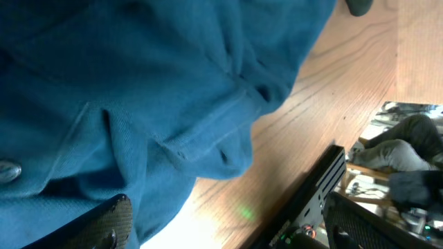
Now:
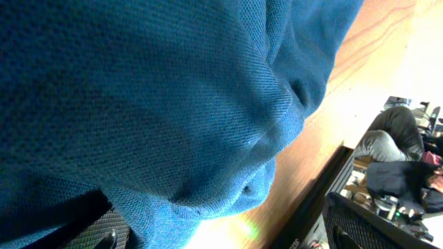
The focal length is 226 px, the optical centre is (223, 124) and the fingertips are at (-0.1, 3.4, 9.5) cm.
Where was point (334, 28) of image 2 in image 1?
[298, 47]
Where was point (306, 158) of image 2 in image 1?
[293, 152]
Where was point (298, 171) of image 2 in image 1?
[286, 163]
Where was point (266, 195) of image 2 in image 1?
[245, 168]
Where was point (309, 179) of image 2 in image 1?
[299, 171]
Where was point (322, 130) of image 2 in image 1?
[308, 129]
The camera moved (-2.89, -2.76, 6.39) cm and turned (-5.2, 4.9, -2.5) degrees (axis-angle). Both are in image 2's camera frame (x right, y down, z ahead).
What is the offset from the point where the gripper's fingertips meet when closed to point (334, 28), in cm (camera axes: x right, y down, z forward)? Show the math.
Match in image 1: (298, 47)
Lens distortion: small
Corrected for the turn = (298, 47) rotated by (5.2, -4.9, 2.5) degrees = (283, 29)
Parallax in x = 283 - 334 = -51 px
Pixels from centre = 283 - 223 = 60 px
Depth = (focal length · move right - pixels from centre · move ahead) / parallax = (226 · (-2.89) - 60 · 6.39) / (-51) = (-653.14 - 383.4) / (-51) = -1036.54 / (-51) = 20.3 cm
Right of the camera ≈ 10.2 cm
Down from the camera ≈ -8.8 cm
Offset = (right, down, depth) - fingertips = (10.2, -8.8, 20.3) - (-0.1, 3.4, 9.5) = (10.3, -12.2, 10.8) cm
Between the fingers? no
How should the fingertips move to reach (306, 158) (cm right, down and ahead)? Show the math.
Match in image 1: (293, 152)
Lens distortion: small
Corrected for the turn = (293, 152) rotated by (5.2, -4.9, 2.5) degrees = (271, 133)
Parallax in x = 271 - 306 = -35 px
Pixels from centre = 271 - 223 = 48 px
Depth = (focal length · move right - pixels from centre · move ahead) / parallax = (226 · (-2.89) - 48 · 6.39) / (-35) = (-653.14 - 306.72) / (-35) = -959.86 / (-35) = 27.4 cm
Right of the camera = (x - centre x) · depth / focal length = (306 - 223) · 27.4 / 226 = 10.1 cm
Down from the camera = (y - centre y) · depth / focal length = (158 - 124) · 27.4 / 226 = 4.1 cm
Offset = (right, down, depth) - fingertips = (10.1, 4.1, 27.4) - (-0.1, 3.4, 9.5) = (10.2, 0.7, 17.9) cm
Between the fingers? no
